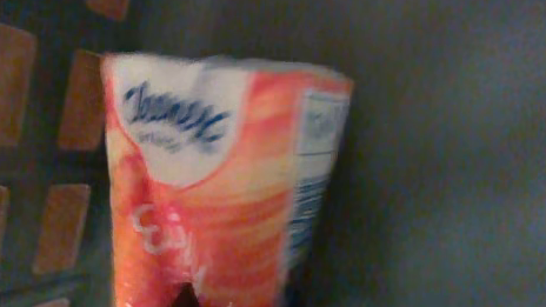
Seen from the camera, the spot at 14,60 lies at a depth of 8 centimetres.
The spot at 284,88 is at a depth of 7 centimetres.
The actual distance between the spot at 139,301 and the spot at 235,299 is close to 2 centimetres.
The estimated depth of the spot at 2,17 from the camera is 8 centimetres.
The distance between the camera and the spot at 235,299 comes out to 7 centimetres.
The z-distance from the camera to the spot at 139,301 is 8 centimetres.
